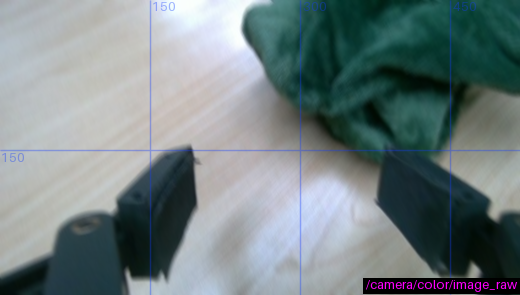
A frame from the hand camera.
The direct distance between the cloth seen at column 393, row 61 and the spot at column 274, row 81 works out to 5.0 cm.
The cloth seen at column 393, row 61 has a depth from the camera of 10.6 cm.
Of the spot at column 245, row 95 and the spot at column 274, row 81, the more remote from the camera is the spot at column 245, row 95.
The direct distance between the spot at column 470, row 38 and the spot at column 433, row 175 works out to 7.0 cm.
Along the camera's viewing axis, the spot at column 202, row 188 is 14.2 cm out.
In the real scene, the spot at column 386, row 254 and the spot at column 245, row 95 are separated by 11.9 cm, point to point.
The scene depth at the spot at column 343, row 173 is 13.7 cm.
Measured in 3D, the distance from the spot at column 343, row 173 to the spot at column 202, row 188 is 7.4 cm.
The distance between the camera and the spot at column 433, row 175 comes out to 7.3 cm.
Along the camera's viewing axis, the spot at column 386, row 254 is 11.4 cm out.
